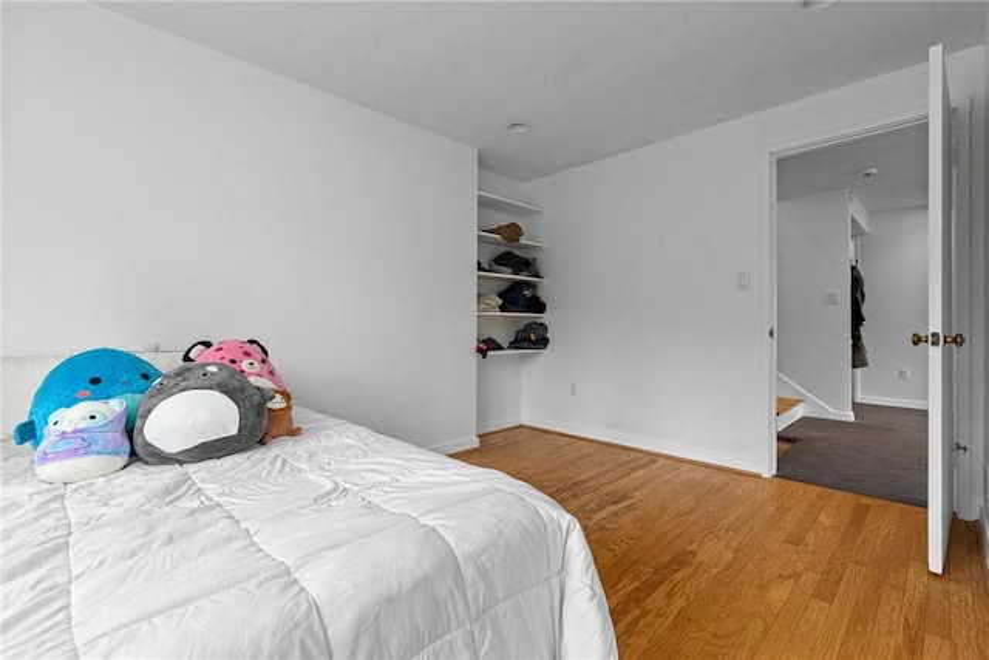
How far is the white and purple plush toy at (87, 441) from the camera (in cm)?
117.9
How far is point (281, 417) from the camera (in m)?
1.553
